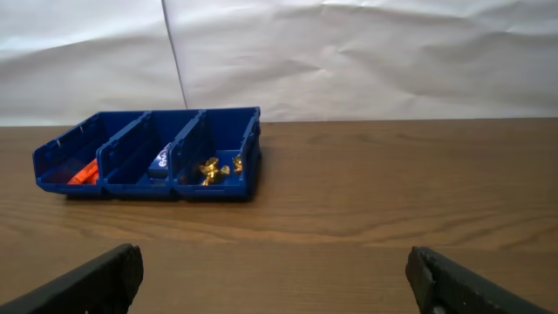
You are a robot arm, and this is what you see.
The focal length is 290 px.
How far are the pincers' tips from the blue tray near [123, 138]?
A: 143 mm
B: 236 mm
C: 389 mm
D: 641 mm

C: 389 mm

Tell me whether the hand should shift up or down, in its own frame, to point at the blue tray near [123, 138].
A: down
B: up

A: down

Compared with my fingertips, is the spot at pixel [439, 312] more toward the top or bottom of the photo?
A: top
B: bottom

B: bottom

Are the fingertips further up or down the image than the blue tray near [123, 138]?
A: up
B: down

B: down

